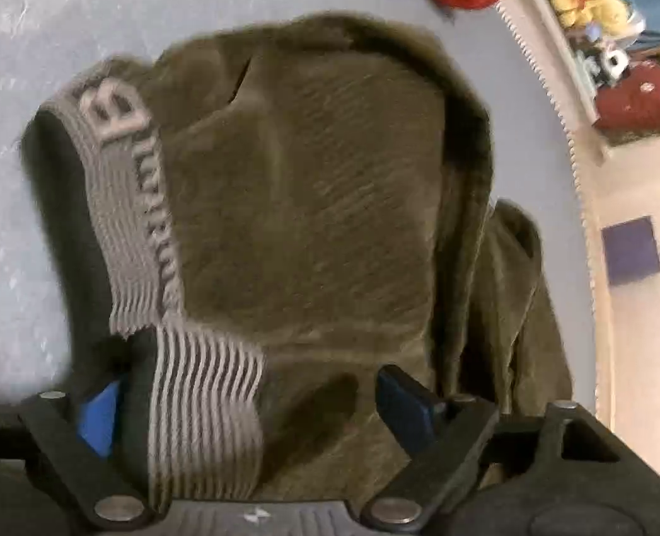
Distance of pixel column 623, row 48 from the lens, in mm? 1384 mm
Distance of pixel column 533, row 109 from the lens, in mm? 1059 mm
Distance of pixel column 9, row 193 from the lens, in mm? 164 mm
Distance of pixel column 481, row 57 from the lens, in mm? 791 mm
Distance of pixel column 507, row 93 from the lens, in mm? 873 mm
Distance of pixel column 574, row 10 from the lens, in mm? 1188 mm
